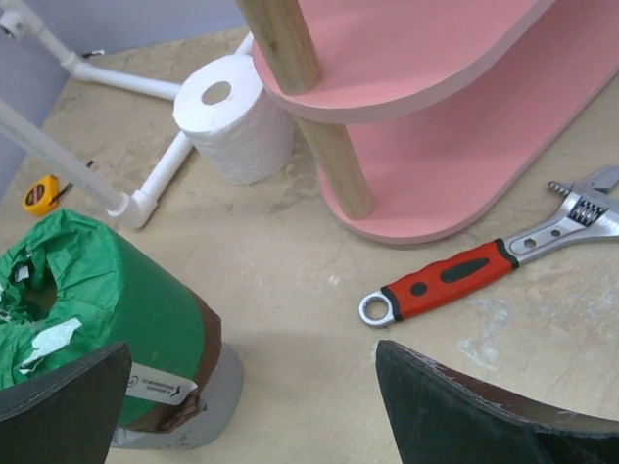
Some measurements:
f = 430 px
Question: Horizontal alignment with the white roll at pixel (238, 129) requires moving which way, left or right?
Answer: Hmm, left.

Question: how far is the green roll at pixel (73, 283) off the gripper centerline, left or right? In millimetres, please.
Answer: Just about 97mm left.

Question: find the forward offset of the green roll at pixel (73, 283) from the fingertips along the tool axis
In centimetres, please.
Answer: 7.4cm more.

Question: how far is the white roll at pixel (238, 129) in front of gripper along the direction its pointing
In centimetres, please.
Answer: 31.7cm along the approach axis.

